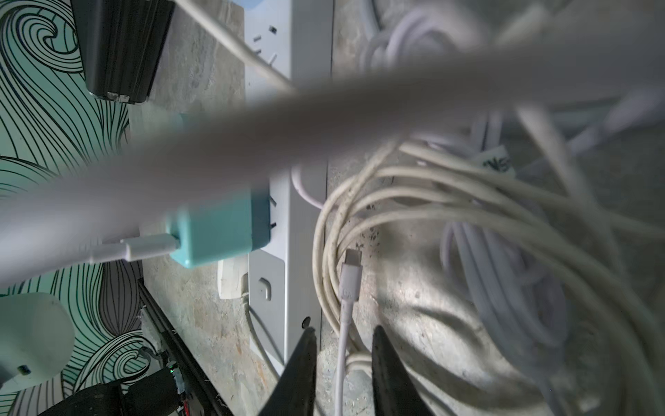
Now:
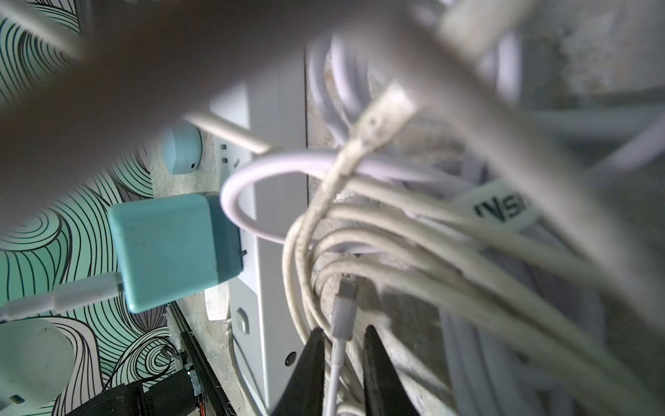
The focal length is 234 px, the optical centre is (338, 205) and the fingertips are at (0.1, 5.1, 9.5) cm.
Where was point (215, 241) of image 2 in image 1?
[252, 212]
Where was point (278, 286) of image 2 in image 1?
[307, 249]
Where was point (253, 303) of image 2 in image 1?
[278, 269]
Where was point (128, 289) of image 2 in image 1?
[186, 245]
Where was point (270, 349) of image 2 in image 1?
[292, 309]
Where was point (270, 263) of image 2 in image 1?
[301, 230]
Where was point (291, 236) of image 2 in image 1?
[333, 198]
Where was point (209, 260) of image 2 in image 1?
[246, 229]
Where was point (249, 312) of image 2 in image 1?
[272, 279]
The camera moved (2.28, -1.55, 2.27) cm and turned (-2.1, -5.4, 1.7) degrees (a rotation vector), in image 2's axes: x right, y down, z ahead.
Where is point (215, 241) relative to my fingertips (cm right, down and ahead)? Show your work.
In image 1: (252, 212)
Lens distortion: small
With the camera's turn undone = (252, 212) rotated by (2.1, 5.4, -1.7) degrees = (276, 205)
Disparity in x = 276 - 215 = 61 px
Pixels from centre = 276 - 338 = -62 px
Depth = (focal length · move right - pixels from centre · move ahead) / disparity = (234 · 2.28 - (-62) · 2.27) / 61 = (533.52 - (-140.74)) / 61 = 674.26 / 61 = 11.1 cm
Right of the camera = (x - centre x) · depth / focal length = (215 - 338) · 11.1 / 234 = -5.8 cm
Down from the camera = (y - centre y) · depth / focal length = (241 - 205) · 11.1 / 234 = 1.7 cm
Offset = (right, down, depth) - fingertips = (-5.8, 1.7, 11.1) - (0.1, 5.1, 9.5) = (-5.9, -3.4, 1.6) cm
Between the fingers? no
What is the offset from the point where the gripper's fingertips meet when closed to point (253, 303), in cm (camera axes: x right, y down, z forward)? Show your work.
In image 1: (278, 269)
Lens distortion: small
With the camera's turn undone = (278, 269) rotated by (2.1, 5.4, -1.7) degrees = (303, 260)
Disparity in x = 303 - 253 = 50 px
Pixels from centre = 303 - 338 = -35 px
Depth = (focal length · move right - pixels from centre · move ahead) / disparity = (234 · 2.28 - (-35) · 2.27) / 50 = (533.52 - (-79.45)) / 50 = 612.97 / 50 = 12.3 cm
Right of the camera ≈ -4.5 cm
Down from the camera ≈ 4.8 cm
Offset = (right, down, depth) - fingertips = (-4.5, 4.8, 12.3) - (0.1, 5.1, 9.5) = (-4.6, -0.3, 2.8) cm
Between the fingers? no
